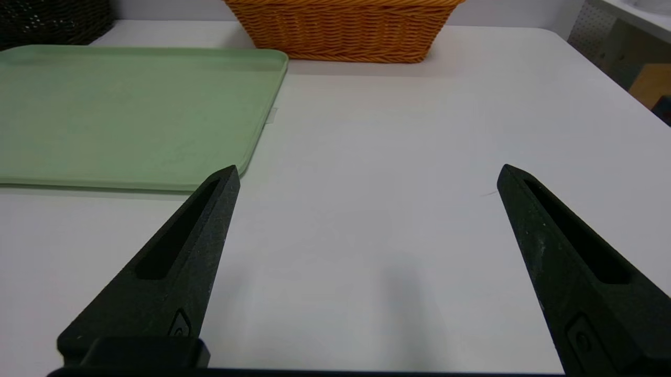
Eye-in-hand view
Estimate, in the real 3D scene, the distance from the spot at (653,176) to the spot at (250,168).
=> 33.8 cm
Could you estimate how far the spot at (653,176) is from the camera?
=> 28.1 cm
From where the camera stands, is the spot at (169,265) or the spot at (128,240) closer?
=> the spot at (169,265)
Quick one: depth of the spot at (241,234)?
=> 23.6 cm
